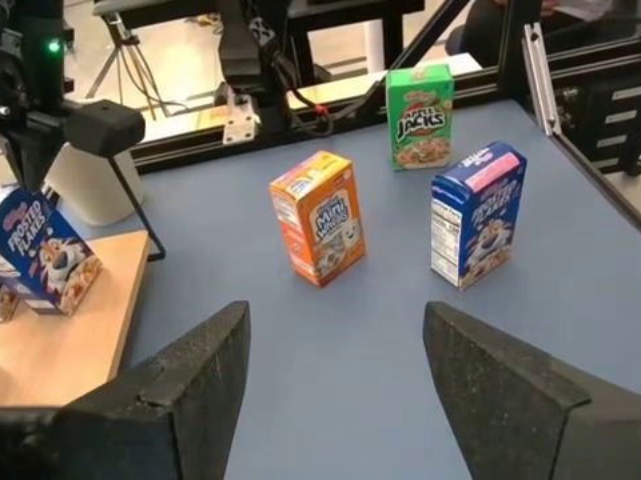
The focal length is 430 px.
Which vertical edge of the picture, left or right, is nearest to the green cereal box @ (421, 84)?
right
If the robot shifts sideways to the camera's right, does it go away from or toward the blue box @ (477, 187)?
toward
